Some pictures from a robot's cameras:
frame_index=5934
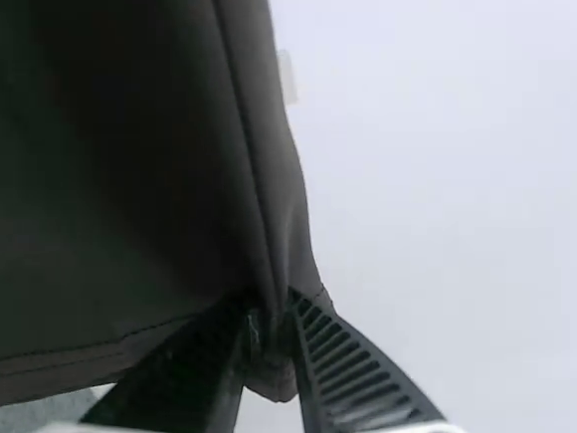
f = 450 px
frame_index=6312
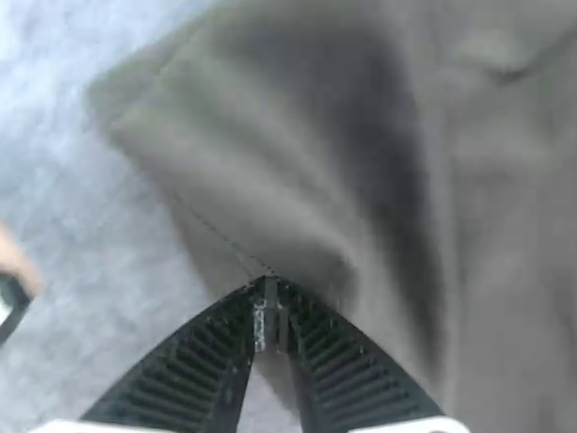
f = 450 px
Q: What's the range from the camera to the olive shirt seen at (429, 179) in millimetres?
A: 121mm
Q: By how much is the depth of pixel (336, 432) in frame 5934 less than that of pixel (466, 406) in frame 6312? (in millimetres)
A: 77mm
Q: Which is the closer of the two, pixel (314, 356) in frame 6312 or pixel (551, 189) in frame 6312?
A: pixel (314, 356) in frame 6312
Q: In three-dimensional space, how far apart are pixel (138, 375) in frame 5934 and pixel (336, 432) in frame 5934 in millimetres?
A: 42mm
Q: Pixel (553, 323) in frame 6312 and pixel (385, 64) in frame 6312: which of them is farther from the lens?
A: pixel (553, 323) in frame 6312
